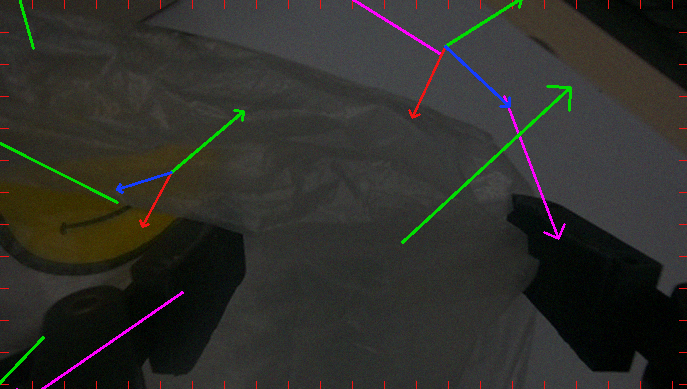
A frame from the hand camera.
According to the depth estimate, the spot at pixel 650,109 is 30.7 cm from the camera.
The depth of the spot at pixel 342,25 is 25.9 cm.
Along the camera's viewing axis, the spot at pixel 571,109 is 26.5 cm out.
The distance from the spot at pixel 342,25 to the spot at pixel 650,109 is 27.9 cm.
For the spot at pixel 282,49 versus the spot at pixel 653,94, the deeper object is the spot at pixel 653,94.
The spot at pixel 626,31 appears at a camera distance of 132.6 cm.
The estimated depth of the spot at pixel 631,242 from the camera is 23.5 cm.
